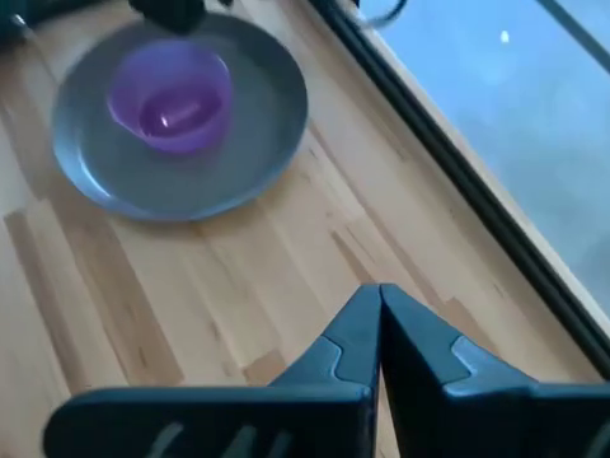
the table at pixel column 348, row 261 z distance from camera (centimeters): 40.6
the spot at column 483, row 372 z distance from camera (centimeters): 6.0
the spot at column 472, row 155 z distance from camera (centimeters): 43.2
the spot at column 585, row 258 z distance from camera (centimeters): 124.0
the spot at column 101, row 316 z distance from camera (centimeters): 39.2
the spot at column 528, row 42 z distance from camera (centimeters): 153.9
